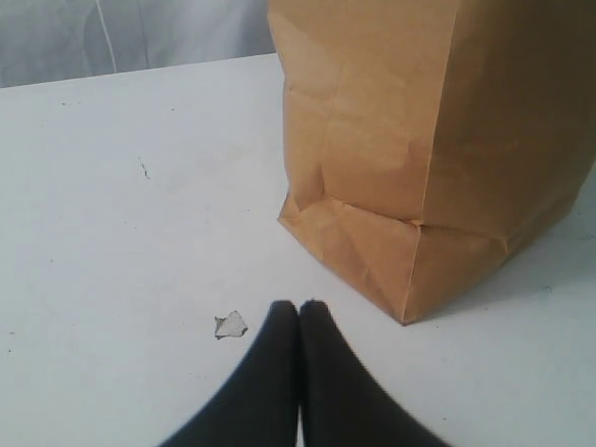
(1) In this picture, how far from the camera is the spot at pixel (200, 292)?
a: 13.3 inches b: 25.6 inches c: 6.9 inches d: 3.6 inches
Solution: a
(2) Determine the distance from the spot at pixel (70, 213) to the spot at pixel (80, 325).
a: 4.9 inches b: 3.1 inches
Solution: a
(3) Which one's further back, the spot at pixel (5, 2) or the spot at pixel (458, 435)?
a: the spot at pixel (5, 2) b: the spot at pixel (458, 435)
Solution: a
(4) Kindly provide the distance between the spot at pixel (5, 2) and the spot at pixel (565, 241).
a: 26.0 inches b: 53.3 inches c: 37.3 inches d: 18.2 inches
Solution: a
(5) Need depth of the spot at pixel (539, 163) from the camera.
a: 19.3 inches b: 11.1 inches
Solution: b
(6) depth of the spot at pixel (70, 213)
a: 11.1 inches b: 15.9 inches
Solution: b
